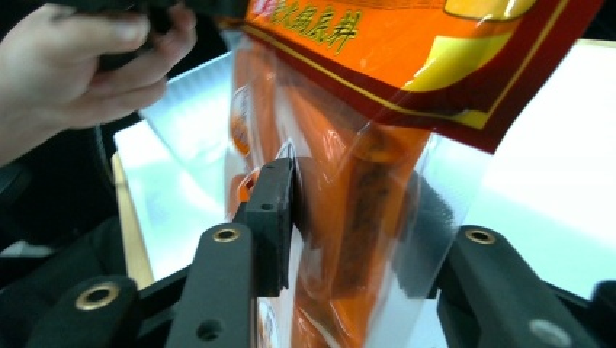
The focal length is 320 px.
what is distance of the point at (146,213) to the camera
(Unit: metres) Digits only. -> 0.343
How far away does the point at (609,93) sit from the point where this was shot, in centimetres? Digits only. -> 28.0
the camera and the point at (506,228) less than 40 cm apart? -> yep
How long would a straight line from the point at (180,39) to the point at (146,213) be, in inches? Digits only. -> 8.4
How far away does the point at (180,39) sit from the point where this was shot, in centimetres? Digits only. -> 20.3
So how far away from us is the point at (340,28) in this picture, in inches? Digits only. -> 3.2
